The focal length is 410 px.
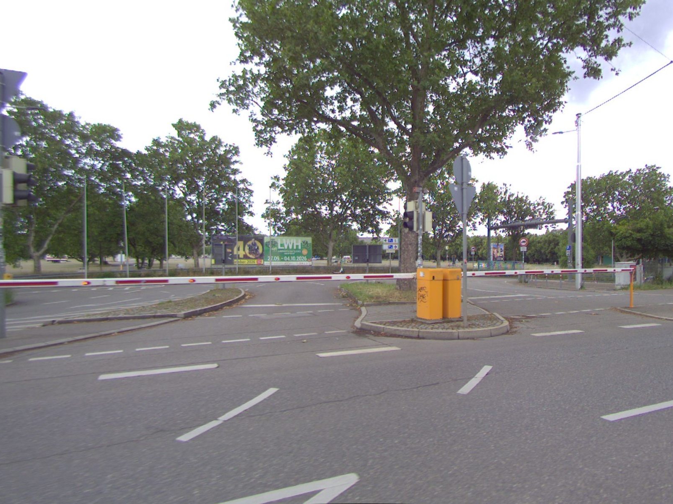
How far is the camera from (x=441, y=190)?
4293cm

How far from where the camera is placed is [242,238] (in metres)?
42.0

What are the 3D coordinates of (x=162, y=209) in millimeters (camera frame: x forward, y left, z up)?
(41582, 16801, 3942)

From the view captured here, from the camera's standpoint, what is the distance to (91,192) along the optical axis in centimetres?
4075

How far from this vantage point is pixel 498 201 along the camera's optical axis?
43298mm

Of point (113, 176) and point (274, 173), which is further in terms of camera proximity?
point (274, 173)

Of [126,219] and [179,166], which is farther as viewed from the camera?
[126,219]

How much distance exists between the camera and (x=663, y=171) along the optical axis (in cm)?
5215

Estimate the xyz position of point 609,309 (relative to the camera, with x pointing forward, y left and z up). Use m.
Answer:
(12.09, -8.35, -1.69)

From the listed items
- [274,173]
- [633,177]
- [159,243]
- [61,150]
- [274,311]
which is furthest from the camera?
[633,177]

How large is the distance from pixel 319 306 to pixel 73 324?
6184mm

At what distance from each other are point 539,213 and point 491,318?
43.7 m

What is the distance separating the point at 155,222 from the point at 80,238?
7776 millimetres

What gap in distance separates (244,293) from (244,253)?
25264mm

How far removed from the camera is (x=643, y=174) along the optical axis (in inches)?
2053

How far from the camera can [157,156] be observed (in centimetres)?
3859

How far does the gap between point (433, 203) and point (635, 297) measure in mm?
27974

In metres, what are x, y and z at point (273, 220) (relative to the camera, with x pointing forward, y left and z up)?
(43.79, 6.50, 3.14)

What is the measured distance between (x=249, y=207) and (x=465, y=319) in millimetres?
39812

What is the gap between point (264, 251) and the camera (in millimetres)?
42665

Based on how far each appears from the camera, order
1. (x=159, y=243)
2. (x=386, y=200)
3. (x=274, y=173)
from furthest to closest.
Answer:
(x=274, y=173), (x=386, y=200), (x=159, y=243)

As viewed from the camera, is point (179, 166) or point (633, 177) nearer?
point (179, 166)

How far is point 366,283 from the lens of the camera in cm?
1990
